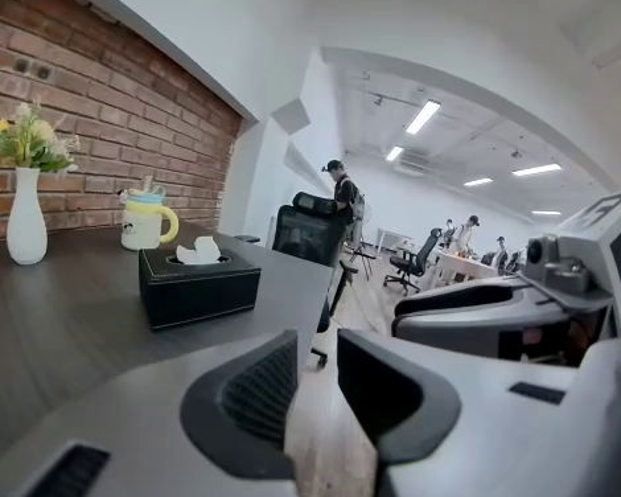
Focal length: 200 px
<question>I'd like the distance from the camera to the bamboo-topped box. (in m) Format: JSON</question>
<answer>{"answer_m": null}</answer>
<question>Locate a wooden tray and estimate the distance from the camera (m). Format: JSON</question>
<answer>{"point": null, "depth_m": null}</answer>
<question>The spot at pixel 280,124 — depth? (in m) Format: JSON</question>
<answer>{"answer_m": 1.27}</answer>
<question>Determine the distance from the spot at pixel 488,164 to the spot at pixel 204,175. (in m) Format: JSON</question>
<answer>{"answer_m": 5.64}</answer>
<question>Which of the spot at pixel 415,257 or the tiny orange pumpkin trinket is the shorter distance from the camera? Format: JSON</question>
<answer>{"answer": null}</answer>
